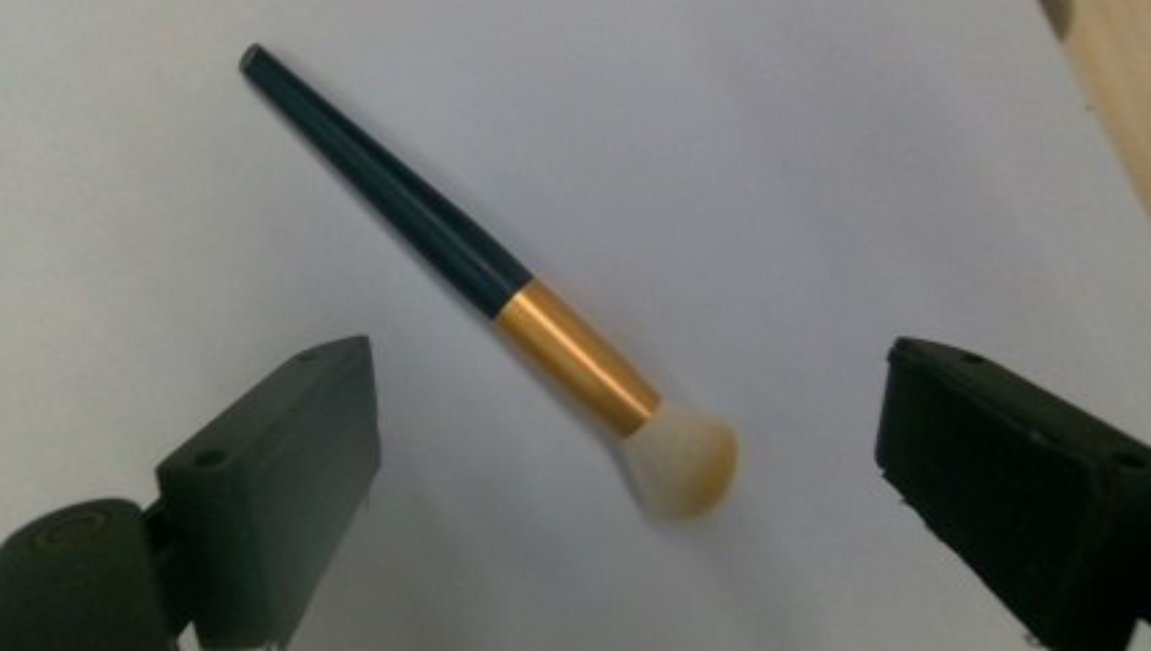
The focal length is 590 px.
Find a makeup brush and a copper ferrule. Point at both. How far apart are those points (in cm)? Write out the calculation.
Makeup brush: at (677, 440), depth ≈ 14.7 cm
Copper ferrule: at (565, 345), depth ≈ 15.2 cm
Gap in the image plane ≈ 3.6 cm
Depth gap = 15.2 − 14.7 = 0.5 cm
Total distance = √(gap in the image plane² + depth gap²) = √(3.6² + 0.5²) = 3.6 cm
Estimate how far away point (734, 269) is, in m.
0.18
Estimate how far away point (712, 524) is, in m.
0.17
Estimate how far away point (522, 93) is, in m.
0.17
